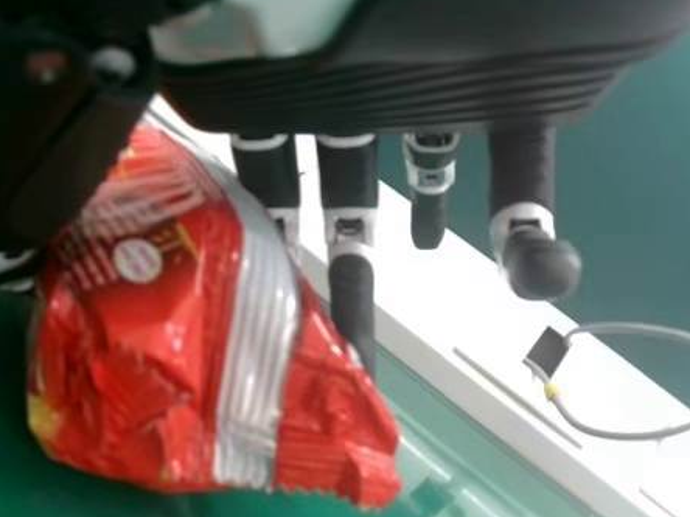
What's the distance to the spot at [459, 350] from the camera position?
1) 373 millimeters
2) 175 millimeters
1)

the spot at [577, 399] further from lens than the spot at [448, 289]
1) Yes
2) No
2)

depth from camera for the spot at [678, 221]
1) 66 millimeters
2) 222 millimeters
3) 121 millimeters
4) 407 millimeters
4)

